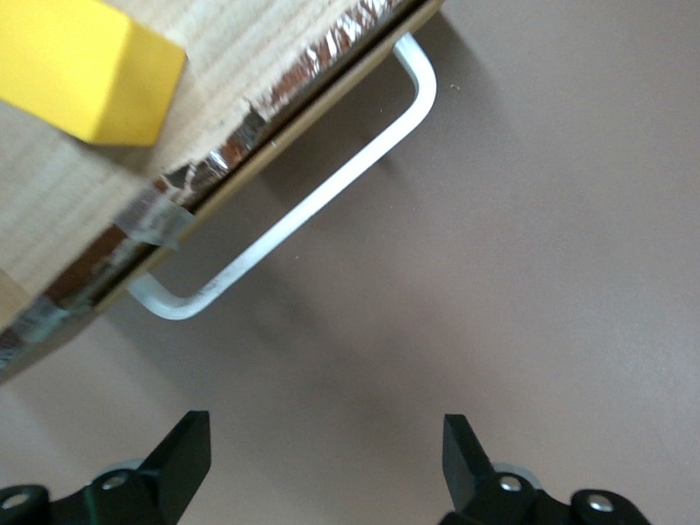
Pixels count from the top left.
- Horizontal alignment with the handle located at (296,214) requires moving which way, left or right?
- left
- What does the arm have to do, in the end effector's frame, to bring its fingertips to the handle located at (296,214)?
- left: 1.5 cm, then up: 8.3 cm, then forward: 3.1 cm
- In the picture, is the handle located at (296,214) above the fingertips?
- yes
